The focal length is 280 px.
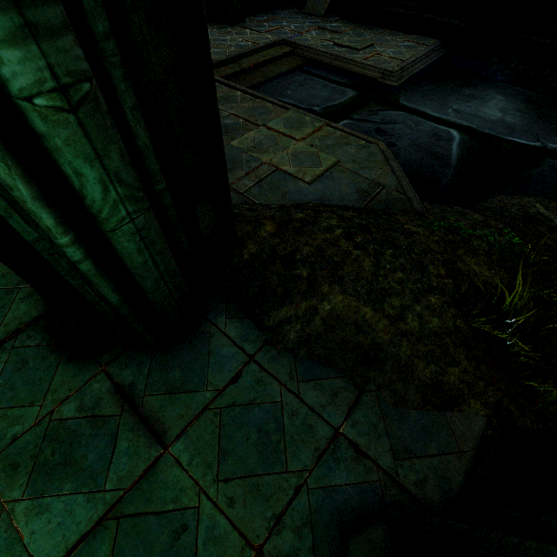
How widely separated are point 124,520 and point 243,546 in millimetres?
717

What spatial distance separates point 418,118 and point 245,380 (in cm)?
629

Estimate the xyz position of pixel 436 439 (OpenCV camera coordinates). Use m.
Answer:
(1.08, 1.10, 1.90)

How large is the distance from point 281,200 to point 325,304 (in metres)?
1.83

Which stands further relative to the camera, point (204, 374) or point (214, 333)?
point (214, 333)

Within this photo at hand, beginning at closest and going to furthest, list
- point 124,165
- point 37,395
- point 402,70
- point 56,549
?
point 124,165 < point 56,549 < point 37,395 < point 402,70

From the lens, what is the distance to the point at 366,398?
2043 mm

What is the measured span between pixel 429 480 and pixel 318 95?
23.1 feet

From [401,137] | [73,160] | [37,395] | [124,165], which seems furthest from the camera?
[401,137]

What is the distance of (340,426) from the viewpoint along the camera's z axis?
196 cm

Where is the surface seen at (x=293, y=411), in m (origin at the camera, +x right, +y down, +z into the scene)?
(0.11, 0.96, 2.01)

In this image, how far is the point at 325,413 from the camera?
6.57 ft

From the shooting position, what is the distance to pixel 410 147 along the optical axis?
509 cm

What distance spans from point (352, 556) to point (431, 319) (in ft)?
5.52

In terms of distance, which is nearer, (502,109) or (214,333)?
(214,333)

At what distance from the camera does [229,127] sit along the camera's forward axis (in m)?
4.79

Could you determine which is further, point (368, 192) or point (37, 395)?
point (368, 192)

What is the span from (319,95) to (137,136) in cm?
631

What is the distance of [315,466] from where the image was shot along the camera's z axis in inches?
71.5

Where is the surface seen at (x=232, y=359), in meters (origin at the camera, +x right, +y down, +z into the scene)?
(-0.37, 0.65, 2.24)

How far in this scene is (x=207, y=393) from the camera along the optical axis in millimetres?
2080

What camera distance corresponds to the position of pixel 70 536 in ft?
5.17

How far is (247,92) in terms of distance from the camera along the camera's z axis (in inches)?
217
